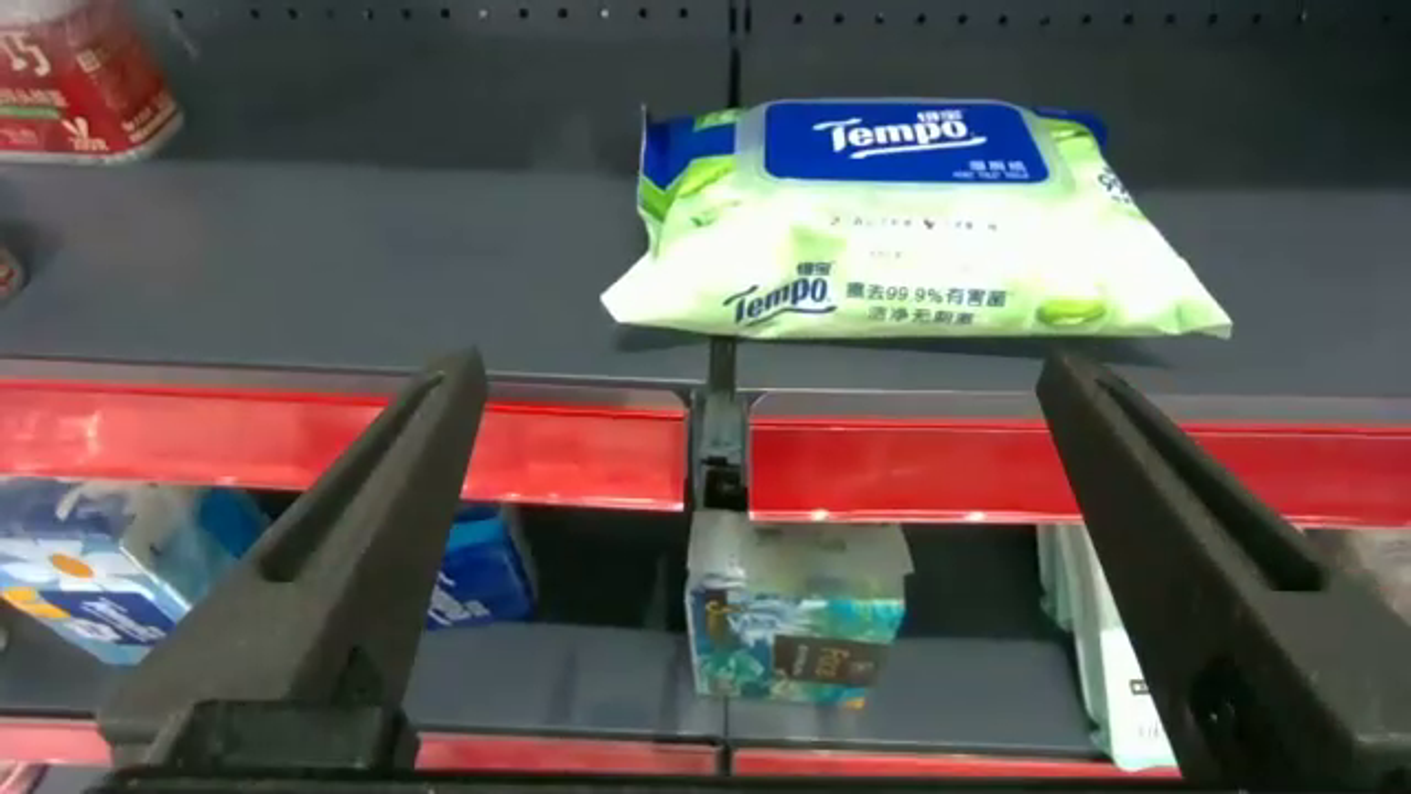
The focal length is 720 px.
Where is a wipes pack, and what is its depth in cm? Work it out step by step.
Location: (916, 210)
Endpoints: (644, 219), (1147, 219)
Span in the image = 1147 - 644 = 503 px
Real span: about 17.3 cm
Depth = focal length * real span / span in the image = 720 * 17.3 / 503 = 24.8 cm
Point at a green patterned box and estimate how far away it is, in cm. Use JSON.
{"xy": [799, 623], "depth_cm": 45.6}
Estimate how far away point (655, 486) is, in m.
0.258
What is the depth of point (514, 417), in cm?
25.4
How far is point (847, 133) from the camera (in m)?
0.259
